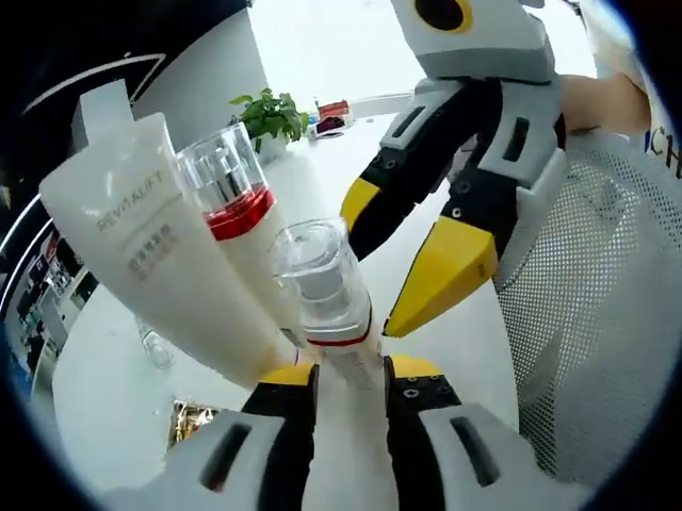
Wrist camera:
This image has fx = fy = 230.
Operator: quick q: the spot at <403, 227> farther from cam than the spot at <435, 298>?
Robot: Yep.
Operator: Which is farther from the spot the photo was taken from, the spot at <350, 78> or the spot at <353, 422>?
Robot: spot at <350, 78>
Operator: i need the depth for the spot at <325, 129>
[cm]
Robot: 125.1
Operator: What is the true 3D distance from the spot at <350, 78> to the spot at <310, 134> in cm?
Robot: 131.5
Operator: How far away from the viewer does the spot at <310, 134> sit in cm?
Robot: 102.9
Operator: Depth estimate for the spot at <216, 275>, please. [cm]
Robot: 8.2
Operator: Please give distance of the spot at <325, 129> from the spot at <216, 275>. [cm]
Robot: 141.5
